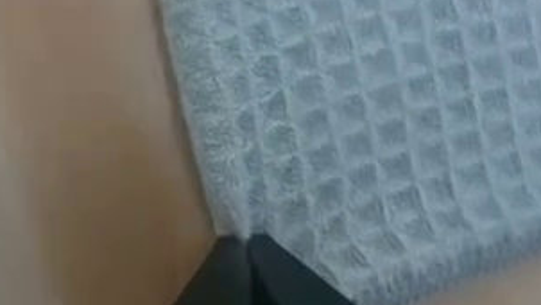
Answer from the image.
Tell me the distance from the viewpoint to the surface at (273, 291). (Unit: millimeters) 81
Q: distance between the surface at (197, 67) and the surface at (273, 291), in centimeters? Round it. 5
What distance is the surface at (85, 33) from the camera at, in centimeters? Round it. 11
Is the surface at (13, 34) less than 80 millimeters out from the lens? nope
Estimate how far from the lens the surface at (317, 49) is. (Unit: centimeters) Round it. 12
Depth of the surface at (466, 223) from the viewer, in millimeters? 123
